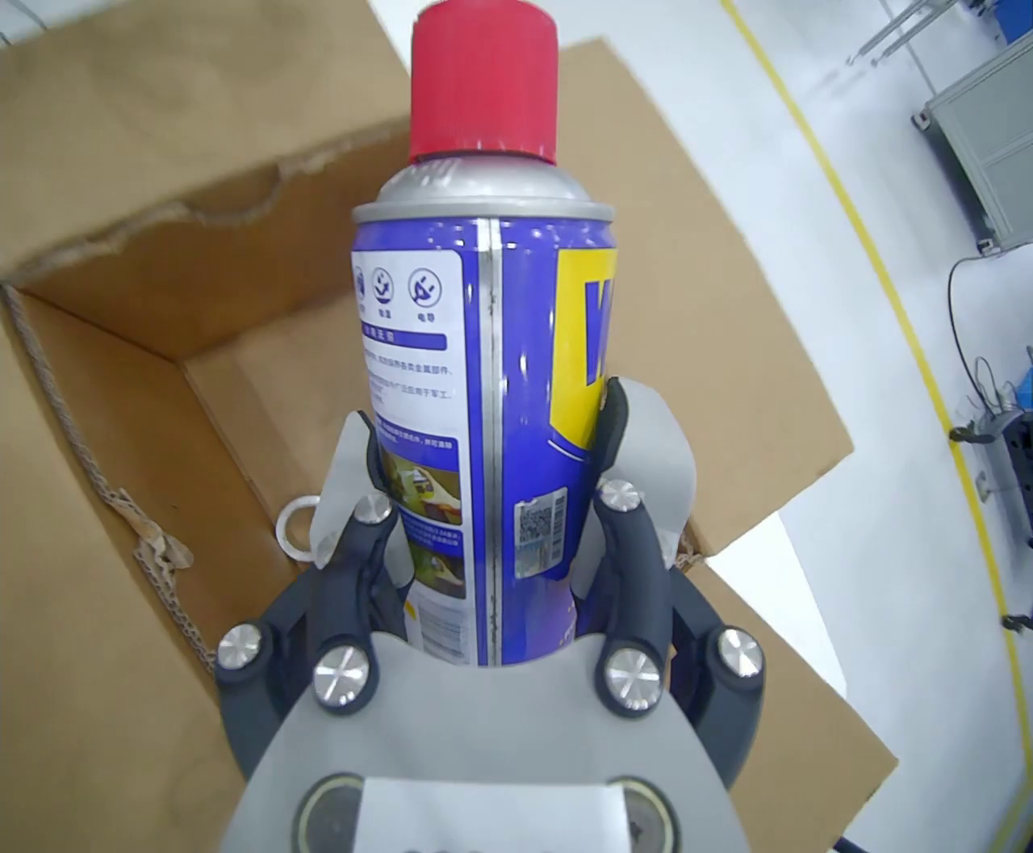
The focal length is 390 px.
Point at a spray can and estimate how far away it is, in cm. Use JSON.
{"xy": [486, 258], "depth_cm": 7.1}
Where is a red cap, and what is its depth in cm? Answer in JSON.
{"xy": [486, 60], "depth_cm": 7.3}
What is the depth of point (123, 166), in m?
0.172
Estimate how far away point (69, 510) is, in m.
0.149
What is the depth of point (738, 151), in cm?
143.3
